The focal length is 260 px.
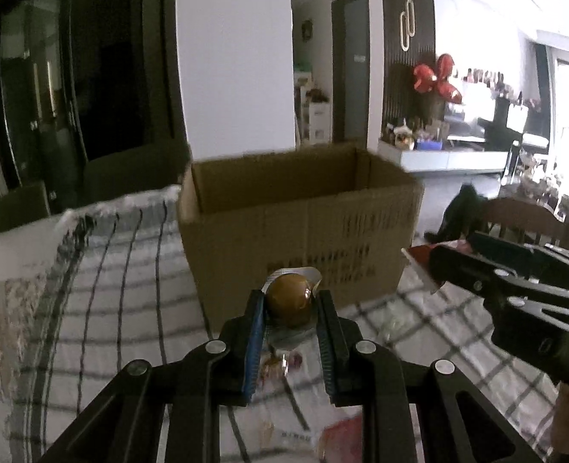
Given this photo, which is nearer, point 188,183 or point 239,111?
point 188,183

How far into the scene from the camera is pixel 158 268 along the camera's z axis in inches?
14.72

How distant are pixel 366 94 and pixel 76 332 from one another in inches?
114.25

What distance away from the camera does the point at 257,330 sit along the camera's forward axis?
0.09 meters

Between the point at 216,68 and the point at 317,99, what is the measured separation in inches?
104.45

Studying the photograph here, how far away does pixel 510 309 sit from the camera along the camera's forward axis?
7.0 cm

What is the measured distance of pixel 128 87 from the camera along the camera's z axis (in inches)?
46.66

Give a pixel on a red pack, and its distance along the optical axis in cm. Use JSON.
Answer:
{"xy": [342, 446], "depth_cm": 16.4}

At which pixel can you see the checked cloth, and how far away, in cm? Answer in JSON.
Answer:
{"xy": [122, 283], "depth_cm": 34.4}

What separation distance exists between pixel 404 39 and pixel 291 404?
2730 mm

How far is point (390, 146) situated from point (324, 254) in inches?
89.46

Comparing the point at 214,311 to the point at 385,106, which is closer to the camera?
the point at 214,311

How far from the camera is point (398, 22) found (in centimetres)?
171.1

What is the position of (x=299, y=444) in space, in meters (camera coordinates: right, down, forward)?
(0.011, 0.175, 0.164)

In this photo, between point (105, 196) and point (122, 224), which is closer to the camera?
point (122, 224)

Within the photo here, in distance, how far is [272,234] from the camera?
213mm

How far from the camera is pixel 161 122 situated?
130.3 cm

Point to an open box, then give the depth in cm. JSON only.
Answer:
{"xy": [300, 223], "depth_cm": 21.3}

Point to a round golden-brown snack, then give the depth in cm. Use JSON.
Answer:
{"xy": [289, 298], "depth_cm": 11.3}

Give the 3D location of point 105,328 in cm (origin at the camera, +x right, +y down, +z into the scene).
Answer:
(-23.6, 12.7, 27.1)

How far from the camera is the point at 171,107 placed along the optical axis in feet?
3.88
